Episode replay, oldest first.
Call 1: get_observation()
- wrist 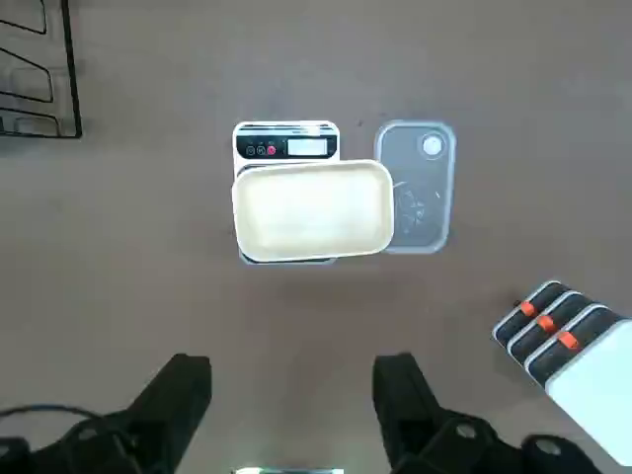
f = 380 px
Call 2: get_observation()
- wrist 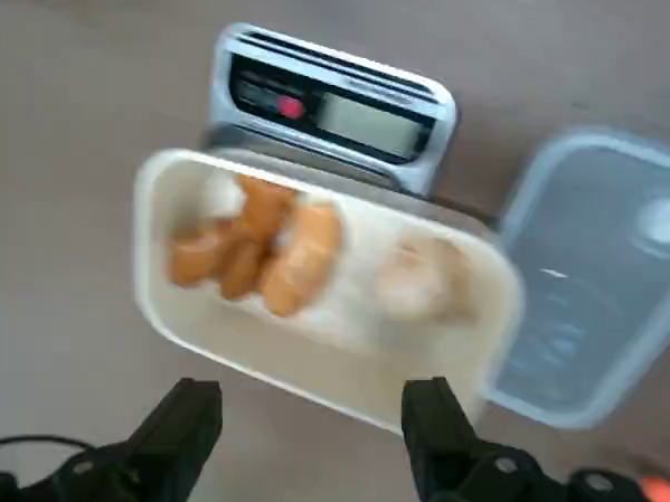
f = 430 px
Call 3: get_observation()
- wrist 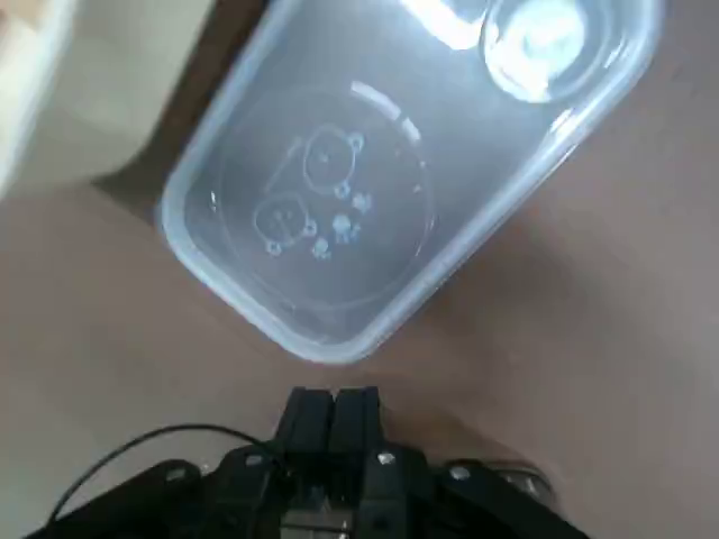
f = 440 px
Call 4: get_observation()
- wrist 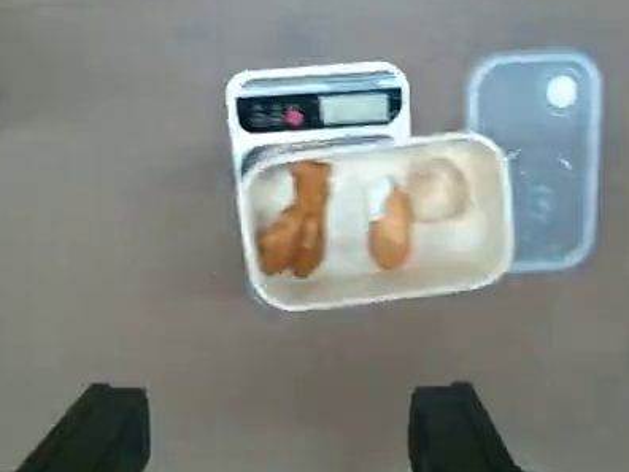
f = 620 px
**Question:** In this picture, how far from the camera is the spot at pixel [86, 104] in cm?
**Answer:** 52.7 centimeters

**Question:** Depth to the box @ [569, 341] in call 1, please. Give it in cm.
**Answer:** 47.3 centimeters

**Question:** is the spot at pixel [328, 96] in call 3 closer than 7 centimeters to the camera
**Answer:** no

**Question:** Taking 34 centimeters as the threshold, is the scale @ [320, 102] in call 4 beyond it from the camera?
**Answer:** yes

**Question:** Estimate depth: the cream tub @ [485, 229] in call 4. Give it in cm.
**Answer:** 47.9 centimeters

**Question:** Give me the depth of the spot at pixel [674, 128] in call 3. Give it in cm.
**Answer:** 14.7 centimeters

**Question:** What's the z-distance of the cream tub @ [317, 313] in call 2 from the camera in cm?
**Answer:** 27.8 centimeters

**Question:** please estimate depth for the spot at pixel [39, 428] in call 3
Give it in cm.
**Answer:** 24.9 centimeters

